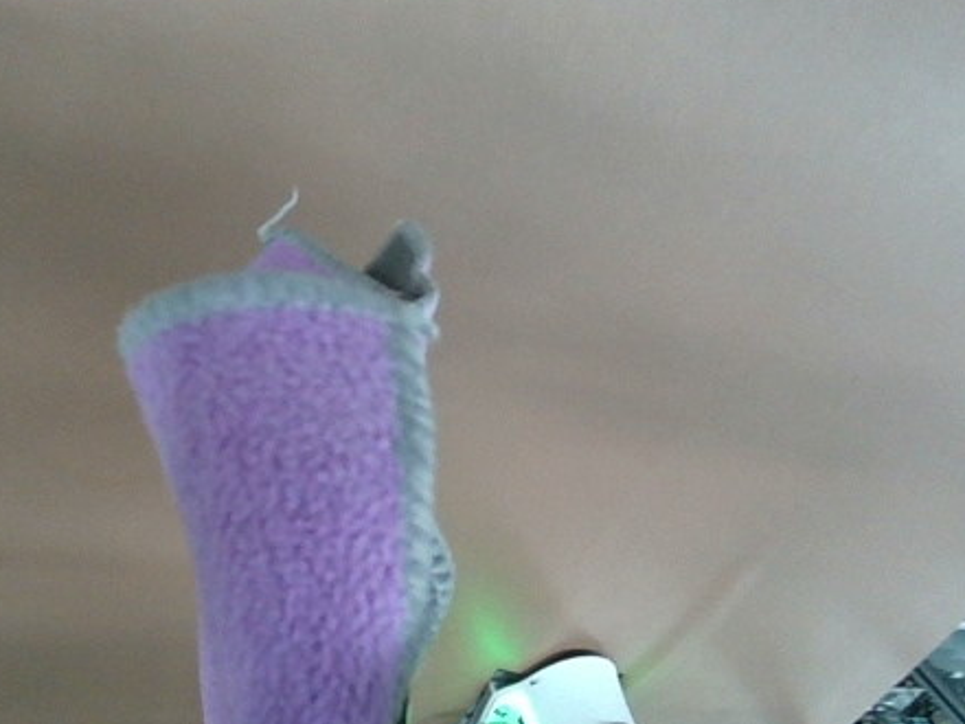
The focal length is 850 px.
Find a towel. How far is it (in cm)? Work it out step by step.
Pixel: (277, 374)
Edge pixels: (199, 594), (453, 581)
Size in pixels = √((453 - 199)² + (594 - 581)²) = 254 px
Actual size ≈ 4.0 cm
Depth = focal length · actual size / size in pixels = 850 · 4.0 / 254 = 13.4 cm
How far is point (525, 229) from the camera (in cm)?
56.3
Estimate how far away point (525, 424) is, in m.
0.678
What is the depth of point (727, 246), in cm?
62.7
